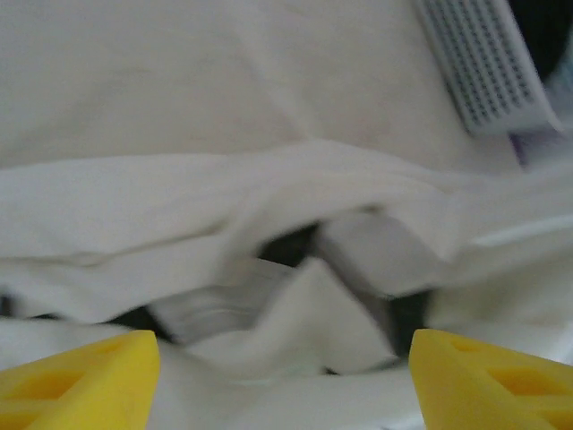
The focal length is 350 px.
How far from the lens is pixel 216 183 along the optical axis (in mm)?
254

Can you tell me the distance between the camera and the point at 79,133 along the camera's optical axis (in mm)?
211

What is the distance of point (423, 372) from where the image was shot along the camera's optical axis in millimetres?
87

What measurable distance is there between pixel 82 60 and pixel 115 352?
0.707 ft

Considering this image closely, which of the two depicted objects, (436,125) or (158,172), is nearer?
(158,172)

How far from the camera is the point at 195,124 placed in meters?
0.257

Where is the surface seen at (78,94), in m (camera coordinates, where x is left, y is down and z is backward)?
(0.126, -0.076, -0.216)

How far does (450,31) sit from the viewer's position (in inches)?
17.94

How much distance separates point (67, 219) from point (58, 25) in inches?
4.96

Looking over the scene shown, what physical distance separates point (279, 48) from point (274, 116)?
0.241 ft

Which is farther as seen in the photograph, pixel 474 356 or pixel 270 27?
pixel 270 27

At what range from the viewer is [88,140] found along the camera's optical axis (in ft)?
0.698

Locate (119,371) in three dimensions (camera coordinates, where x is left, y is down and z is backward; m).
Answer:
(0.034, 0.032, -0.072)

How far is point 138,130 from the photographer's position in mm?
232

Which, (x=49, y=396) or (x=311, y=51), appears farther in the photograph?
(x=311, y=51)

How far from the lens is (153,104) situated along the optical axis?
0.242 meters

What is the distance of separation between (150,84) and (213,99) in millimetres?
47
